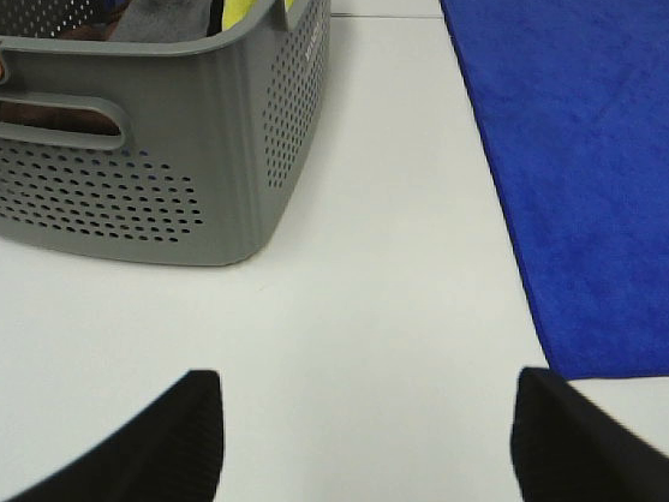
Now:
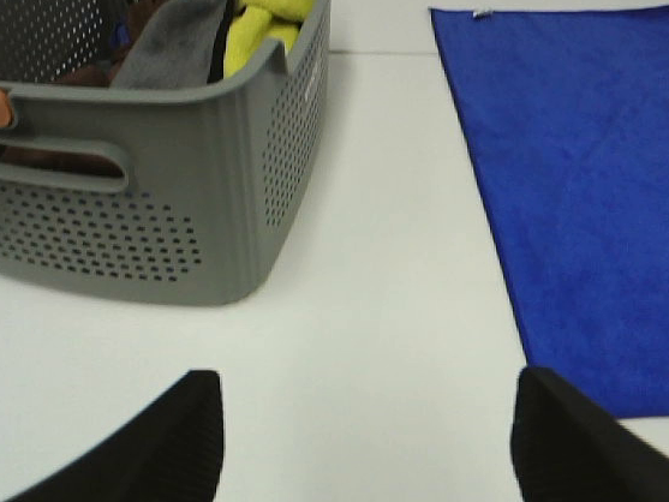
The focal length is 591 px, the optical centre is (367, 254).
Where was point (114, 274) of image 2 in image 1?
[114, 235]
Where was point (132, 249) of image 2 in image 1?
[131, 209]
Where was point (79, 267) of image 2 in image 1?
[78, 227]
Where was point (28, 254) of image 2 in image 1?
[25, 214]
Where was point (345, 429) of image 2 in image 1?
[349, 391]
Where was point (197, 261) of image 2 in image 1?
[198, 221]
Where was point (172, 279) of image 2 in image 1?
[172, 240]
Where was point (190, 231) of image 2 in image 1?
[190, 190]
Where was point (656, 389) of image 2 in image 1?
[665, 351]
